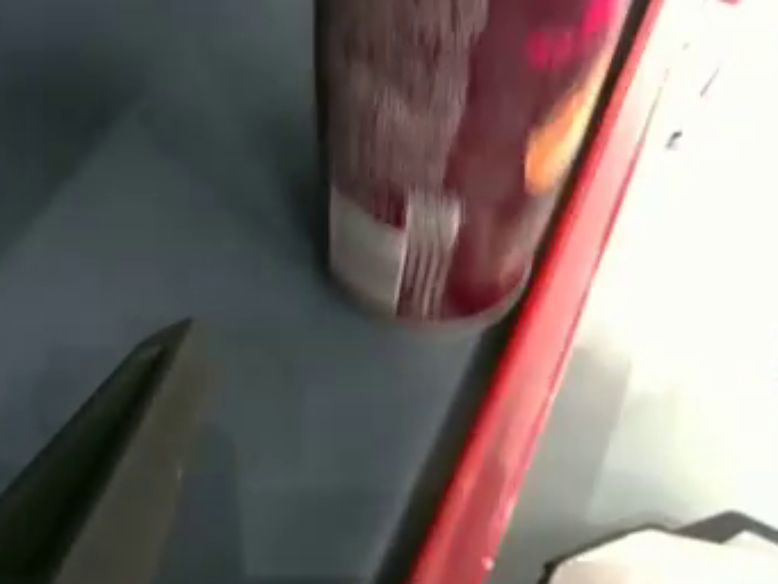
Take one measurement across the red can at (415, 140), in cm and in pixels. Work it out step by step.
Real size ≈ 5.9 cm
Endpoints: (325, 140), (580, 140)
Size in the image = 580 - 325 = 255 px
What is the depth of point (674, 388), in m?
1.289
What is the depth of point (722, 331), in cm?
135.2
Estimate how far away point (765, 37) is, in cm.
169.1
